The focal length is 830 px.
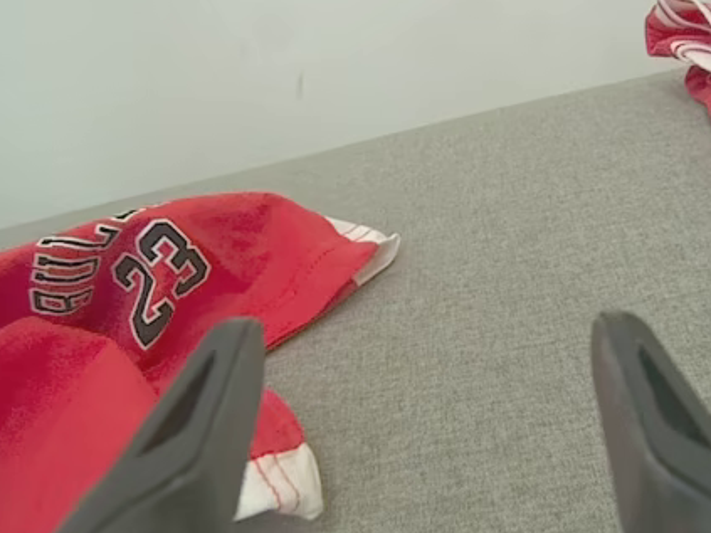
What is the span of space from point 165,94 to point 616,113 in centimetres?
38.1

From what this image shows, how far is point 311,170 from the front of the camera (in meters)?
0.454

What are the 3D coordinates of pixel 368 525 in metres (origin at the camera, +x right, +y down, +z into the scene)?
(0.004, 0.069, 0.219)

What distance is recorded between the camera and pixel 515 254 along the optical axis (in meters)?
0.311

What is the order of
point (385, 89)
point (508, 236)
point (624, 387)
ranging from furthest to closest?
point (385, 89) > point (508, 236) > point (624, 387)

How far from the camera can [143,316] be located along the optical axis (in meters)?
0.280

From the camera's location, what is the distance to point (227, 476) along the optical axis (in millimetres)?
95

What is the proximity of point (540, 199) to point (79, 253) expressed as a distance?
18.1cm

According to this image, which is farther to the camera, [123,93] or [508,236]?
[123,93]

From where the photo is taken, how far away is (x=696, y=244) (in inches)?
11.18

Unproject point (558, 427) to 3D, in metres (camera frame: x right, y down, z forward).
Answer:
(0.058, 0.046, 0.228)

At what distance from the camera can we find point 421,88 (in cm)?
64.9

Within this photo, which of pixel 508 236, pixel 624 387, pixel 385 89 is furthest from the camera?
pixel 385 89

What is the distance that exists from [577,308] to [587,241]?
44 mm

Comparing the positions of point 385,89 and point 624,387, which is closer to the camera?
point 624,387

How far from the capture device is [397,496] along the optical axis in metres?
0.224

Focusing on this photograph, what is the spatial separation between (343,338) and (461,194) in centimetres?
11.1

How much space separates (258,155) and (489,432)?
48.4 centimetres

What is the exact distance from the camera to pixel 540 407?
0.236 m

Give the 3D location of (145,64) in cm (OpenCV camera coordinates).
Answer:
(-15.6, -15.2, 66.0)

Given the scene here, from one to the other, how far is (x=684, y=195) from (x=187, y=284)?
0.622 feet

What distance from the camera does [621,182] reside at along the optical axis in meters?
0.338

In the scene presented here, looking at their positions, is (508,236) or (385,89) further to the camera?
(385,89)
